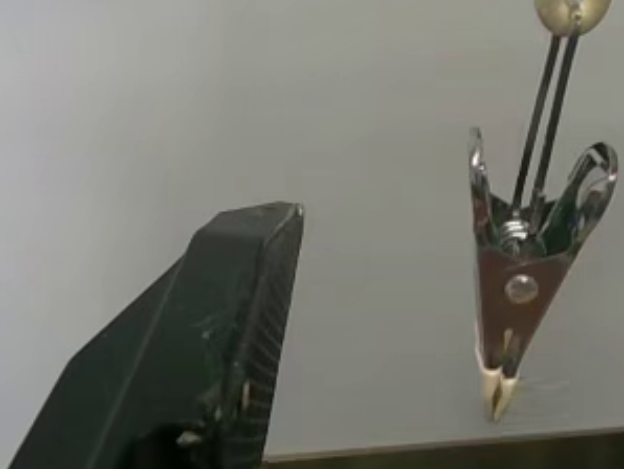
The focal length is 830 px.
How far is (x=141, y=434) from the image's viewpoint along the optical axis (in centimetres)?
6.5

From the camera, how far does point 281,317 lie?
0.089 metres

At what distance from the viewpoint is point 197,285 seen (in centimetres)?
7.8

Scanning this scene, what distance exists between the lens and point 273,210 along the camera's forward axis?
0.306ft

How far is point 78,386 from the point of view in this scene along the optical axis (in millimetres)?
70

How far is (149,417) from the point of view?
0.066 metres

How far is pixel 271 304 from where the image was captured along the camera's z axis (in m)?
0.081

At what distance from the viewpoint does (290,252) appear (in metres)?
0.092

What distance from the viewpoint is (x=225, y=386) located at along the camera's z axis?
0.069 metres
